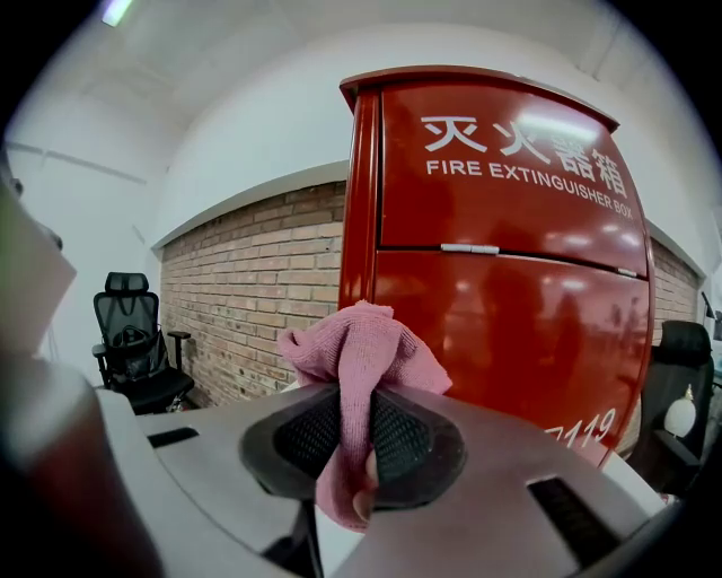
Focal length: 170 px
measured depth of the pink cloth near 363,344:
93 millimeters
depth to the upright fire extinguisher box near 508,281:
83 millimeters
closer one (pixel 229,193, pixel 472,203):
Pixel 472,203
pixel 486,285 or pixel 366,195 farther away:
Pixel 366,195
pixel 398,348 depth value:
98 millimeters
